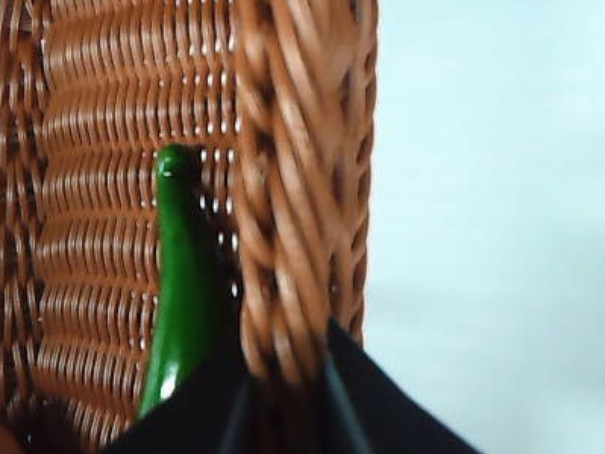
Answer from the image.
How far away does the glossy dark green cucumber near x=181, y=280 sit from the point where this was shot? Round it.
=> Close to 17 centimeters.
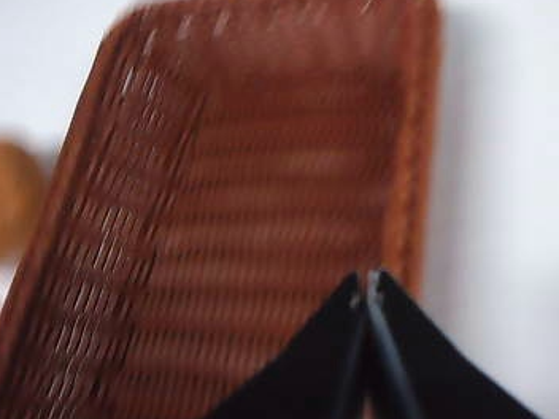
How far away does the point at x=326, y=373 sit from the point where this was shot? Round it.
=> Close to 9 centimeters.
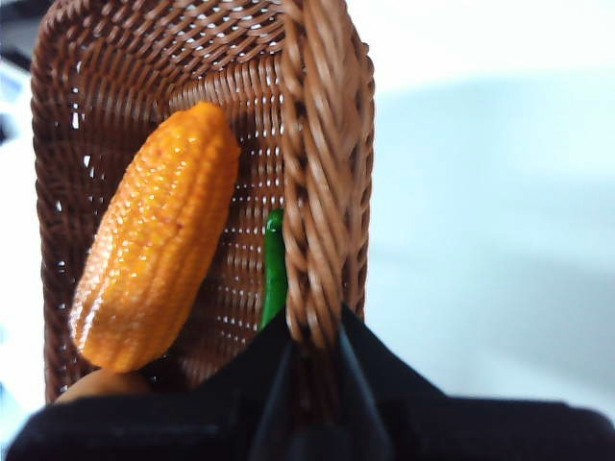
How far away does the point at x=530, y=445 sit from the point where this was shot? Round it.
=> Close to 5 centimeters.
